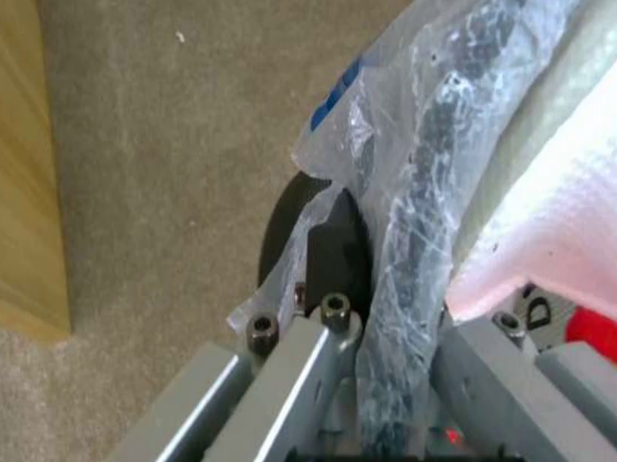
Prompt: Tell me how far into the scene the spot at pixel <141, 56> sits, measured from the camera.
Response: 20.4 inches

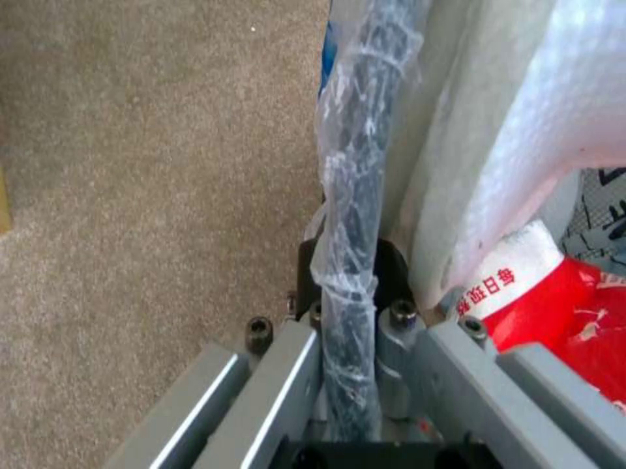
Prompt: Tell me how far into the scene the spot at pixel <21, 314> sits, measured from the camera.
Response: 11.3 inches

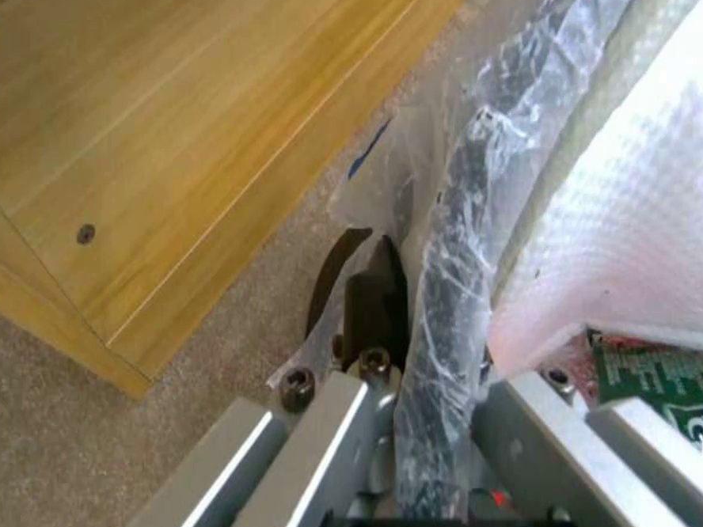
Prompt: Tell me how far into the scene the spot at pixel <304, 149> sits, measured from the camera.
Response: 15.5 inches

